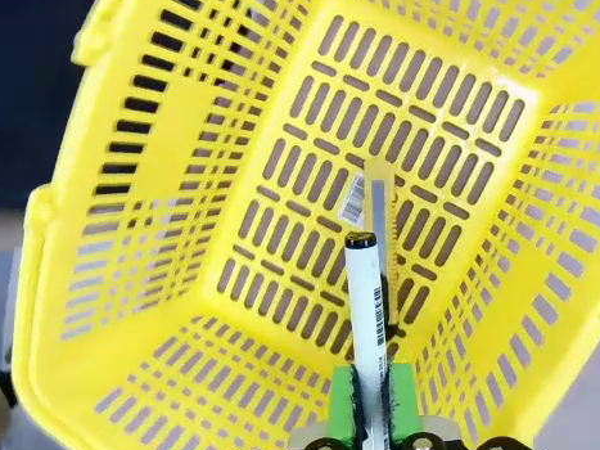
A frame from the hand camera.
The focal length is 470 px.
Q: distance camera the basket at x=188, y=367
Answer in a sentence.
A: It's 321 mm away.
Q: What's the distance to the white label at x=352, y=199 from the camera position? Tell me briefly.
A: Looks like 352 mm.
Q: Please give distance of the basket at x=188, y=367 from the spot at x=590, y=296. Tell me briefly.
A: Looks like 267 mm.
Q: Compute the depth difference, the spot at x=35, y=77 minus the marker at x=366, y=315. Answer in a sentence.
A: The spot at x=35, y=77 is 195 mm farther back.
